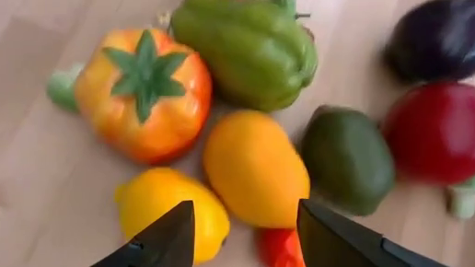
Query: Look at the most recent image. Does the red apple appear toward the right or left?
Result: right
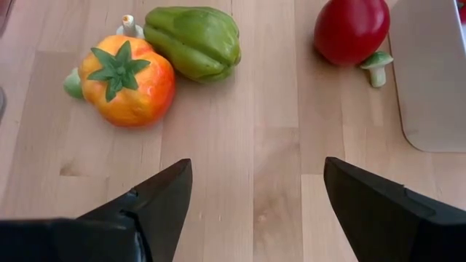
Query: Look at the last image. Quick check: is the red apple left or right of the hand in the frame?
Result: right
